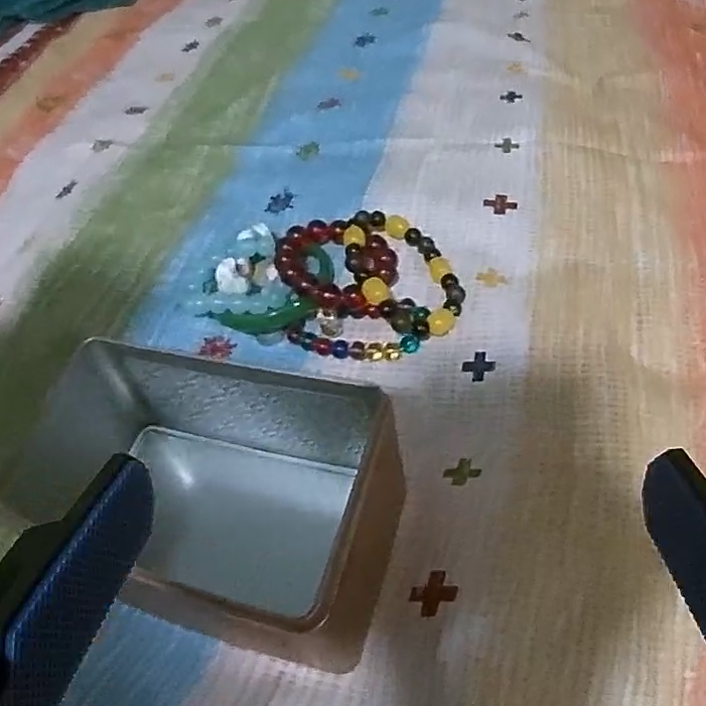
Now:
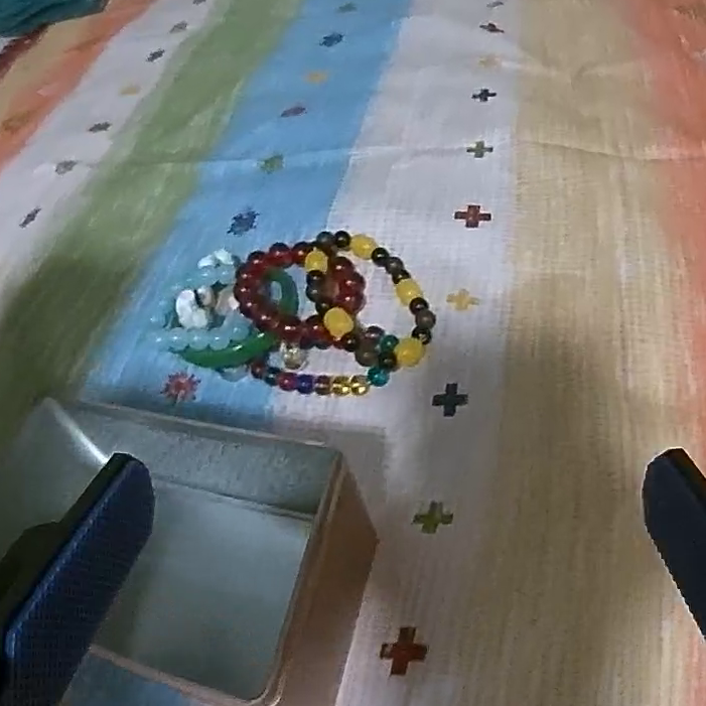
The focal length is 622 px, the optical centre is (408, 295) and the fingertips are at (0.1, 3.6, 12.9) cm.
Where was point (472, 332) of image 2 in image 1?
[500, 307]
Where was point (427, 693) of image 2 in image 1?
[457, 632]
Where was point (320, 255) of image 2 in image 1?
[358, 230]
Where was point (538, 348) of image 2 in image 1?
[561, 326]
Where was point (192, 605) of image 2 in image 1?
[224, 553]
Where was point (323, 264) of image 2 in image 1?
[361, 238]
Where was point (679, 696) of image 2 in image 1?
[692, 647]
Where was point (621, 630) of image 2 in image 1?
[640, 583]
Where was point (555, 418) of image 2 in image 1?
[576, 388]
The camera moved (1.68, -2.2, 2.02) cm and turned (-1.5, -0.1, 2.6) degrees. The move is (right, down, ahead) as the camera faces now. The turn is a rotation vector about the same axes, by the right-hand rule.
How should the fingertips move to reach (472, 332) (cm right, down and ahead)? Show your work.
Match in image 1: (500, 307)
Lens distortion: small
With the camera's turn undone = (500, 307) rotated by (1.5, 0.1, -2.6) degrees = (501, 287)
Shift in y = 287 - 332 = -45 px
Pixels from centre = 287 - 295 = -8 px
Depth = (focal length * move down - pixels from centre * move ahead) / shift = (622 * (-2.2) - (-8) * 2.02) / (-45) = (-1368.4 - (-16.16)) / (-45) = -1352.24 / (-45) = 30.0 cm
Right of the camera = (x - centre x) * depth / focal length = (472 - 408) * 30.0 / 622 = 3.1 cm
Down from the camera = (y - centre y) * depth / focal length = (332 - 295) * 30.0 / 622 = 1.8 cm
From the fingertips = (right, down, depth) - fingertips = (3.1, 1.8, 30.0) - (0.1, 3.6, 12.9) = (3.0, -1.8, 17.1) cm
Would the fingertips close on that exact spot? no
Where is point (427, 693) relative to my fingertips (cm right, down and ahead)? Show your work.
Match in image 1: (457, 632)
Lens distortion: too large to triangulate
Depth by eye ≈ 18.9 cm
Right of the camera ≈ 0.7 cm
Down from the camera ≈ 14.2 cm
From the fingertips = (right, down, depth) - fingertips = (0.7, 14.2, 18.9) - (0.1, 3.6, 12.9) = (0.6, 10.6, 6.0) cm
Would the fingertips close on that exact spot? no
